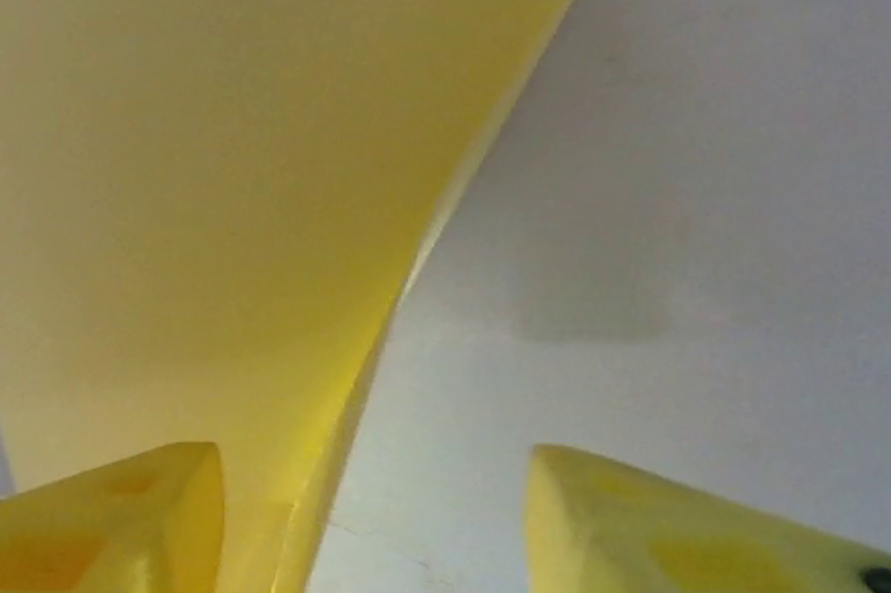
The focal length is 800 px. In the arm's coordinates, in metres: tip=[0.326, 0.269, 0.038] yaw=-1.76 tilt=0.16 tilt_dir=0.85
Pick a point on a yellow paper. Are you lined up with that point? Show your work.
Yellow paper: at (217, 29)
Spot straight below the gripper: (398, 371)
Error right in the picture ~ -0.024 m
Error up in the picture ~ 0.048 m
Picture right, in the arm's axes = (cos(yaw), sin(yaw)) = (cos(-1.76), sin(-1.76)) = (-0.188, -0.982)
Picture up, in the arm's axes = (-sin(yaw), cos(yaw)) = (0.982, -0.188)
Move = error right * picture right + error up * picture up = -0.024 * (-0.188, -0.982) + 0.048 * (0.982, -0.188) = (0.052, 0.015) m
Target = tip + move = (0.326, 0.269) + (0.052, 0.015) = (0.378, 0.284) m
Length of the move = sqrt(0.052**2 + 0.015**2) = 0.054 m
Lined up (within 0.02 m)? 0.054 >= 0.02, so no
